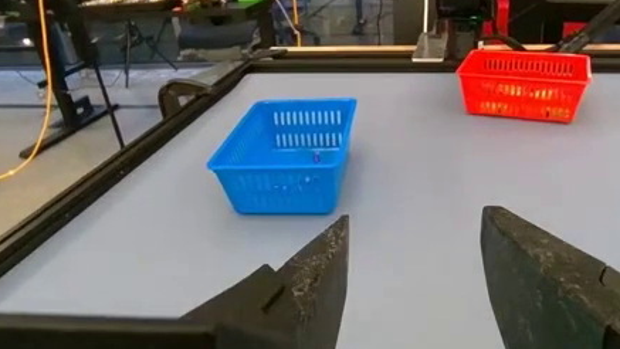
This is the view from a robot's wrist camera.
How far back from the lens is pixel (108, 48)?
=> 349.4 centimetres
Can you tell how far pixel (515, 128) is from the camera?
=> 50.7 centimetres
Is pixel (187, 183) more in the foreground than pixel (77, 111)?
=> yes
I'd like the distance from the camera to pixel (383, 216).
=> 39.5 centimetres
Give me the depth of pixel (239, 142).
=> 45.2 centimetres
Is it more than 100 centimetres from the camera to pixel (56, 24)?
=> yes
